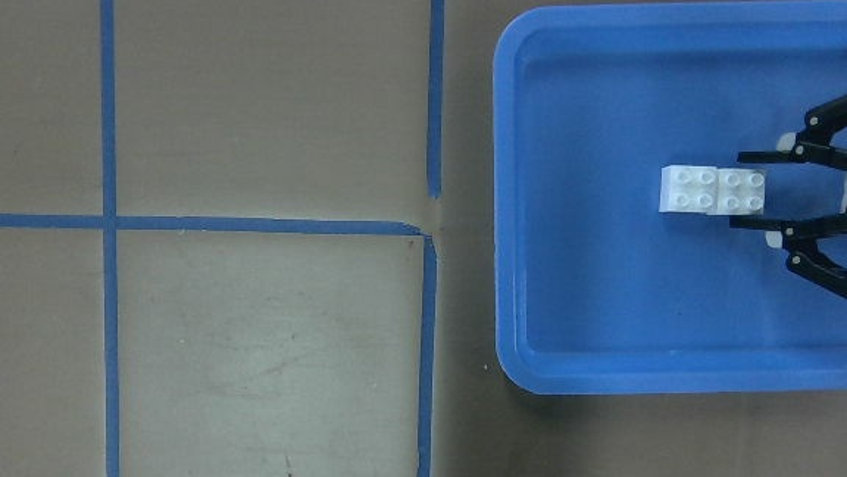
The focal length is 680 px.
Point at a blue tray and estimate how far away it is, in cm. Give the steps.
Position in the image: (627, 298)
Edges: (681, 5), (685, 390)
Size in the image = sqrt((685 - 681)^2 + (390 - 5)^2) = 385 px
Actual size: about 26.2 cm
Distance = focal length * actual size / size in the image = 680 * 26.2 / 385 = 46.3 cm
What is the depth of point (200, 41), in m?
0.492
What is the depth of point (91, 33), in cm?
49.4
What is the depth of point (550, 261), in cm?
50.1
